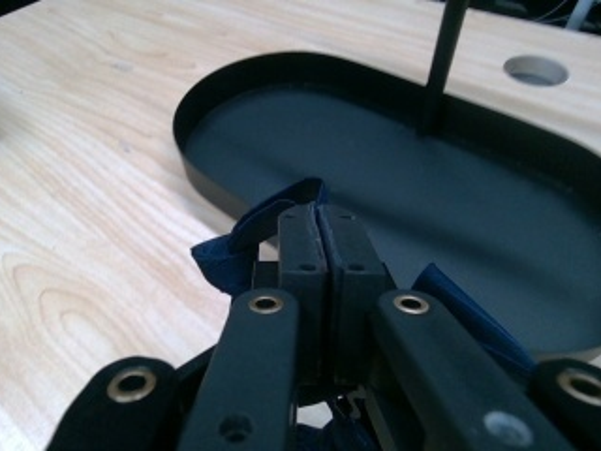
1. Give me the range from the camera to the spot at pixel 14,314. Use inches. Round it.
~8 in
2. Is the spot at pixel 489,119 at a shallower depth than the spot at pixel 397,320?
Nope
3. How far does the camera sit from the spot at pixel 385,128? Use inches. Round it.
~12 in
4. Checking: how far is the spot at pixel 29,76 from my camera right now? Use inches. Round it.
~15 in
